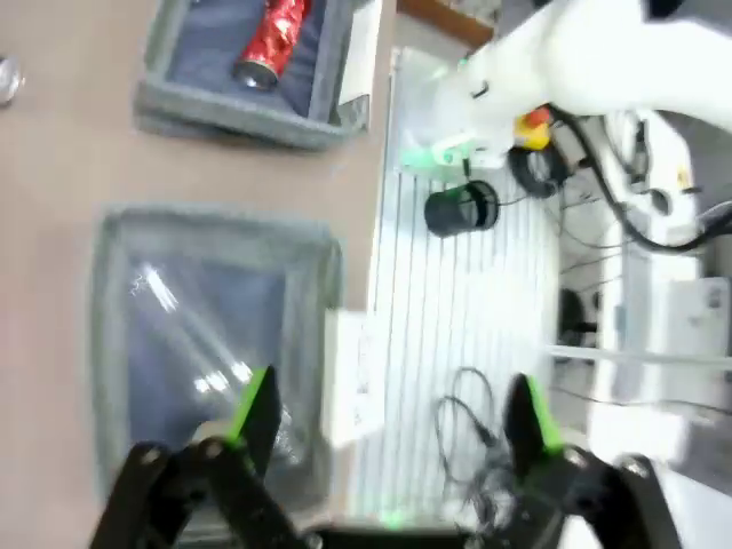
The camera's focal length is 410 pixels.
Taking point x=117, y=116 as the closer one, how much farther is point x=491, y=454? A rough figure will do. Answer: Relative to point x=117, y=116, point x=491, y=454 is further back by 37 cm.
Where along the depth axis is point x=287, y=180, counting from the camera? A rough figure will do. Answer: Point x=287, y=180 is at a depth of 43 cm.
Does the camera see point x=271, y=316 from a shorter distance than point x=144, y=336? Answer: No.
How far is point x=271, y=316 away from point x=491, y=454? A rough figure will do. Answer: A straight line from point x=271, y=316 to point x=491, y=454 would be 54 cm long.
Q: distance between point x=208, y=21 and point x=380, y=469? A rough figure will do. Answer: In the real scene, point x=208, y=21 and point x=380, y=469 are separated by 68 cm, point to point.
